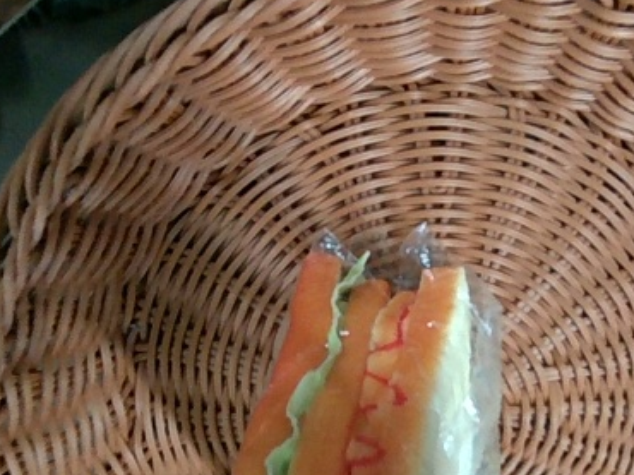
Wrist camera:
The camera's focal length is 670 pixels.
In this image, pixel (91, 263) is behind pixel (213, 12) by roughly 2.7 centimetres.
The segment joining pixel (161, 441) and pixel (221, 391) has a length of 2.9 centimetres.
Seen from the camera, pixel (204, 247) lies at a depth of 22.9 centimetres.
The direct distance between pixel (598, 417) and pixel (91, 263) works out to 17.7 centimetres.
The depth of pixel (619, 244) is 21.9 centimetres.
